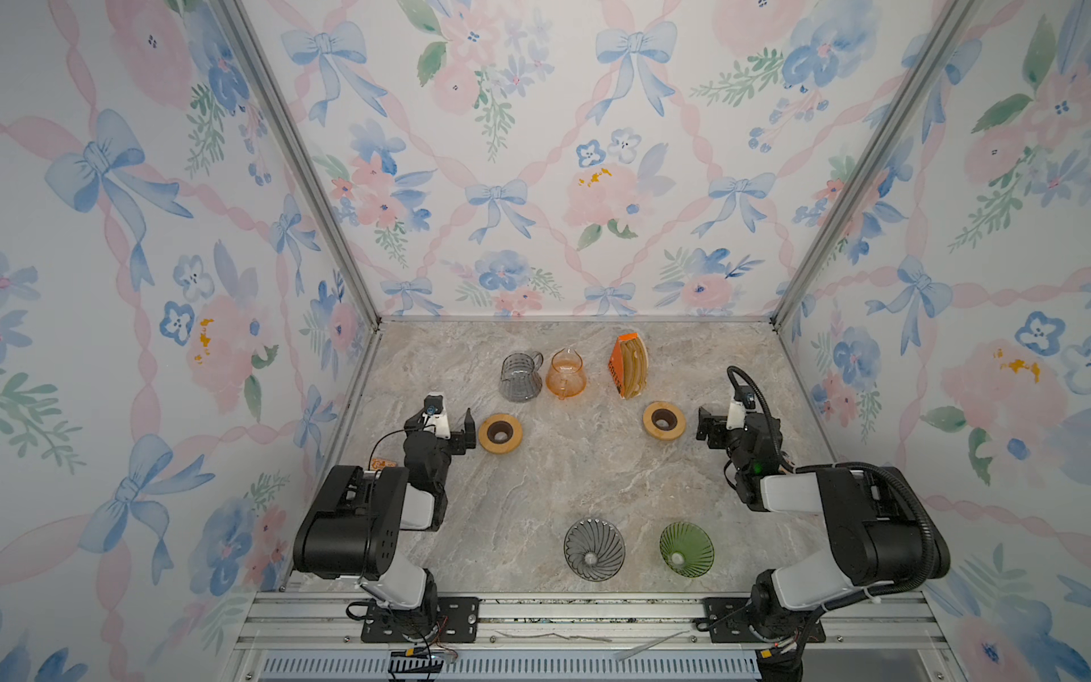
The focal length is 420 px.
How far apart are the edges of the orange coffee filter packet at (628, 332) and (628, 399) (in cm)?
16.8
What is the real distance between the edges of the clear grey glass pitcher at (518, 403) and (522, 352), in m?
0.126
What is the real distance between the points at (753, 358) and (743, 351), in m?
0.033
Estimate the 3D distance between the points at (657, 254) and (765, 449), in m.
0.597
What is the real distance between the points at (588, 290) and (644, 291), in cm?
16.2
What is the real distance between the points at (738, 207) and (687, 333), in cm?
35.6
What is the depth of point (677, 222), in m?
1.058
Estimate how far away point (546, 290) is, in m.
1.217
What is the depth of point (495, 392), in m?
1.082
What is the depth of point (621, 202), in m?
1.020
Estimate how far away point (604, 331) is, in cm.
122.9
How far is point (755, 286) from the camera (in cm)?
120.9
